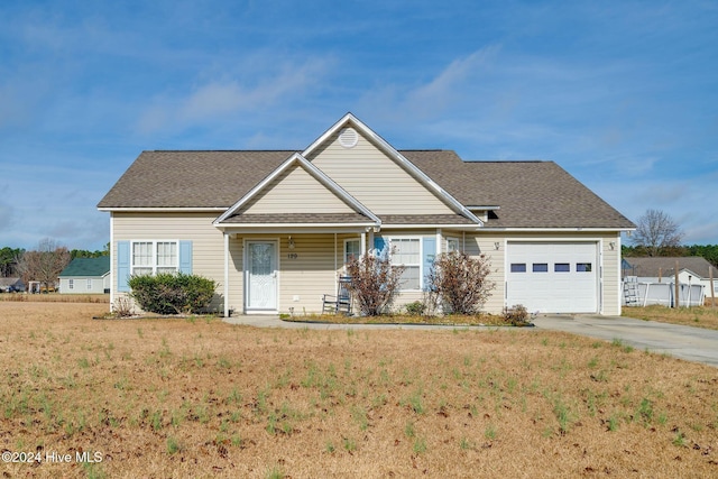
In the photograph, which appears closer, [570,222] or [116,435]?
[116,435]

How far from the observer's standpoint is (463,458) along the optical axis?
19.5 feet

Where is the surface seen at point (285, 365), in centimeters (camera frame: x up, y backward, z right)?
(-210, -1001, -123)

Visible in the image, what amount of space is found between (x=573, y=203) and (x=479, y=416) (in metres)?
16.1

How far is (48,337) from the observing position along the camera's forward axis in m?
13.7

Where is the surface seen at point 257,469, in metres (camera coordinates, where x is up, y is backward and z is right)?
(-2.15, -5.61, -0.95)

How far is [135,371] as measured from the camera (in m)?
9.48

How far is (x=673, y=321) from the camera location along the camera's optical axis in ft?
60.5

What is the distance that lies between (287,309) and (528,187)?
34.2 ft

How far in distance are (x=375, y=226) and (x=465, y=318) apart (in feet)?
12.3

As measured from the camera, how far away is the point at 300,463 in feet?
18.9

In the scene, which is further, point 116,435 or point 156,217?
point 156,217

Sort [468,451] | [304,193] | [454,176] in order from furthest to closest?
[454,176]
[304,193]
[468,451]

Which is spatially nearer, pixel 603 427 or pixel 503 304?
pixel 603 427

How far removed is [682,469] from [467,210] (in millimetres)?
13831

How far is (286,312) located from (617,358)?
423 inches

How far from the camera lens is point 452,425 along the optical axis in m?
6.92

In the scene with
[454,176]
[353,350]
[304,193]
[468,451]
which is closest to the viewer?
[468,451]

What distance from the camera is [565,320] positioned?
60.2 feet

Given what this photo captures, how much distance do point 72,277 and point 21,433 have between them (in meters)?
71.8

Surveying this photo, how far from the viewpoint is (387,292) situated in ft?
58.4

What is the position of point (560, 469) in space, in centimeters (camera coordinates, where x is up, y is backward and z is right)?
(-218, -568, 191)

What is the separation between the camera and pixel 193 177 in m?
21.6
